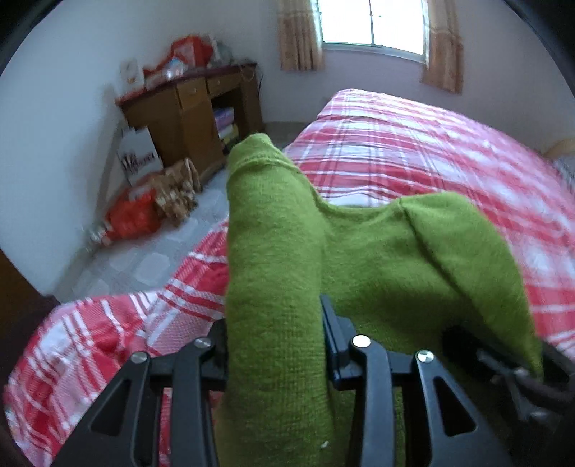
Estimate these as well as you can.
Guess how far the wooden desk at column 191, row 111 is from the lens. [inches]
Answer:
41.9 in
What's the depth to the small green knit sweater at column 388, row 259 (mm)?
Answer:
118 mm
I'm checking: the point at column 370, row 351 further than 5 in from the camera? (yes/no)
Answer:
no
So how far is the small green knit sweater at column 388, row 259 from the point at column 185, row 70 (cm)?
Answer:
153.1 cm
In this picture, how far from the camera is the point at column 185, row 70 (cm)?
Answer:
95.9 cm
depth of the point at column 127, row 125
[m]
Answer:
1.100 m
